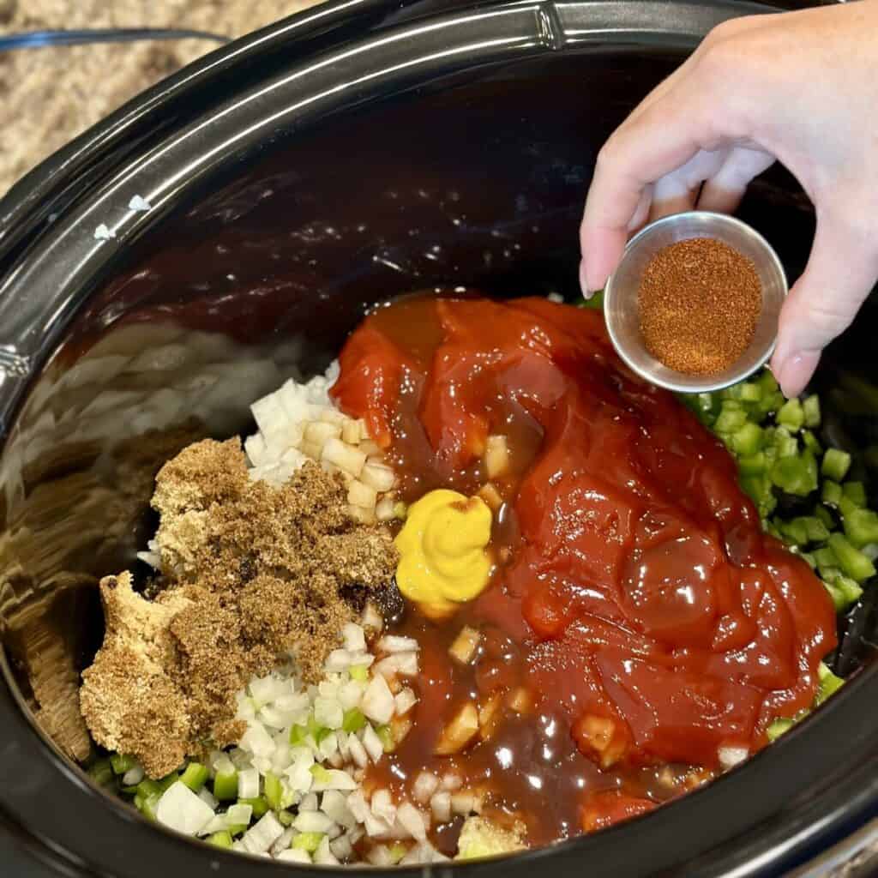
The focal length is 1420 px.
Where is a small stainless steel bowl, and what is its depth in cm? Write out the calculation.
Position in the image: (630, 286)
Opposite edges: (615, 345), (771, 248)
Size in pixels = √((771 − 615)² + (345 − 248)²) = 184 px
Actual size ≈ 6.2 cm
Distance from the camera = focal length × actual size ÷ size in pixels = 1420 × 6.2 ÷ 184 = 47.8 cm
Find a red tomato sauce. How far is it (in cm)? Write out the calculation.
Position in the image: (583, 564)
Opposite edges: (434, 297), (697, 779)
Size in pixels = √((697 − 434)² + (779 − 297)²) = 549 px
Actual size ≈ 18.2 cm
Distance from the camera = focal length × actual size ÷ size in pixels = 1420 × 18.2 ÷ 549 = 47.1 cm
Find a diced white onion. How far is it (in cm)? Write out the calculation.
Position in the image: (183, 809)
Opposite edges: (160, 798), (207, 823)
Size in pixels = √((207 − 160)² + (823 − 798)²) = 53 px
Actual size ≈ 1.6 cm
Distance from the camera = focal length × actual size ÷ size in pixels = 1420 × 1.6 ÷ 53 = 42.9 cm
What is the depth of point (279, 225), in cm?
48.3
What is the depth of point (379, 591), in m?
0.474
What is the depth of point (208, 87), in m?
0.457
